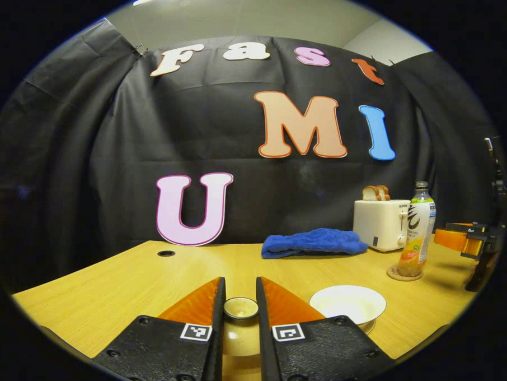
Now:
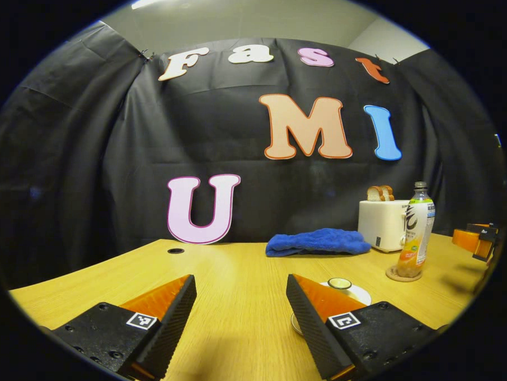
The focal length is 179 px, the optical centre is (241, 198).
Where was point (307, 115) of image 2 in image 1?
[302, 113]
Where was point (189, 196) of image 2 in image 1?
[179, 195]
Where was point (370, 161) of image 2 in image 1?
[364, 161]
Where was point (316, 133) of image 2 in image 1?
[311, 131]
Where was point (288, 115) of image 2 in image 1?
[283, 113]
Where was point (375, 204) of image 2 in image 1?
[371, 203]
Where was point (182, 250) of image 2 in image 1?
[172, 253]
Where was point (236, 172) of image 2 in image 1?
[228, 170]
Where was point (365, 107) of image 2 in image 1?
[360, 107]
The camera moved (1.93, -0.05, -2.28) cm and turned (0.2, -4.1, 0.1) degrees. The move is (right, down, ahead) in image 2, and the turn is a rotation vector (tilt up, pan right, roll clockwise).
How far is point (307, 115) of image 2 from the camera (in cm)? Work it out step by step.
Match in image 1: (302, 113)
Lens distortion: too large to triangulate
Depth by eye ≈ 61.6 cm
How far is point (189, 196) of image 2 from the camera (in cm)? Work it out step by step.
Match in image 1: (179, 195)
Lens distortion: small
Corrected for the turn = (179, 195) rotated by (-0.2, 4.1, -0.1) degrees = (193, 196)
Disparity in x = 193 − 189 = 4 px, too small to triangulate
Depth by eye ≈ 63.3 cm
